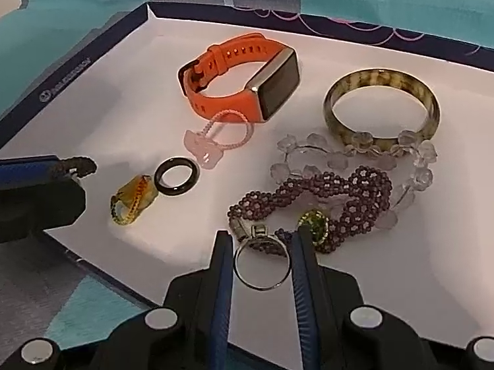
Can I get the width of the orange smartwatch? -> 6.3cm
What is the depth value of the orange smartwatch? -> 21.1cm
